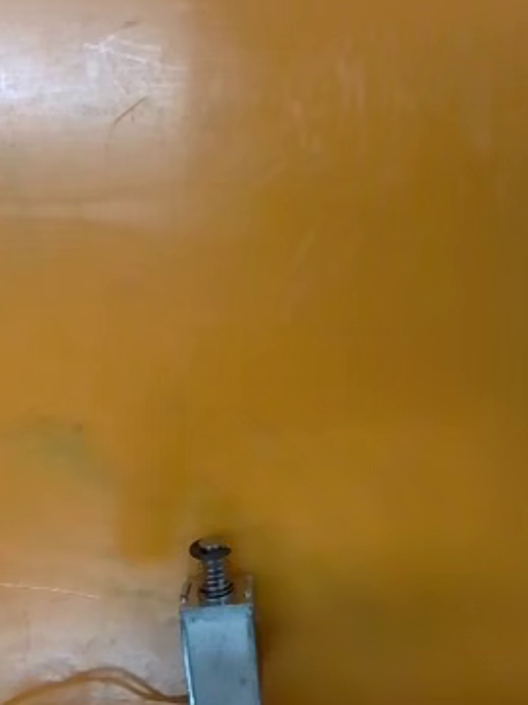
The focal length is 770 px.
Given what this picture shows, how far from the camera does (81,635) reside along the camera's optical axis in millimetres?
126

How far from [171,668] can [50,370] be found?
0.179 ft

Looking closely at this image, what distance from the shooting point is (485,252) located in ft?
0.354

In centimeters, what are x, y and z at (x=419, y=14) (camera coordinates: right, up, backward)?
(2.0, 4.4, -10.1)

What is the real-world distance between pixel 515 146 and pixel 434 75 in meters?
0.014

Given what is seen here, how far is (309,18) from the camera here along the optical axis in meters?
0.101

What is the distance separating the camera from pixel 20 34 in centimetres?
10.2

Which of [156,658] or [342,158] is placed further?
[156,658]

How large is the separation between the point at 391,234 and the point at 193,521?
0.053m

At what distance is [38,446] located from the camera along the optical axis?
11.7 centimetres

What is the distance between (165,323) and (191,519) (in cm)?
3.1

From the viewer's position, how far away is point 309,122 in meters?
0.104

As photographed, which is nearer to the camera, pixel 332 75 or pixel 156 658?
pixel 332 75

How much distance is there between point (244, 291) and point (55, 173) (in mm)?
30

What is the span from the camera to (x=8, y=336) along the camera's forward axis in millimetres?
113

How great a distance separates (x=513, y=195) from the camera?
10.6cm

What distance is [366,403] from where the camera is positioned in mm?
114

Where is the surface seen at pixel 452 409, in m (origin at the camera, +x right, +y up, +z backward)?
(0.028, -0.009, -0.114)

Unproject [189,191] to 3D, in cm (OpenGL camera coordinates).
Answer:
(-1.0, 2.2, -10.7)
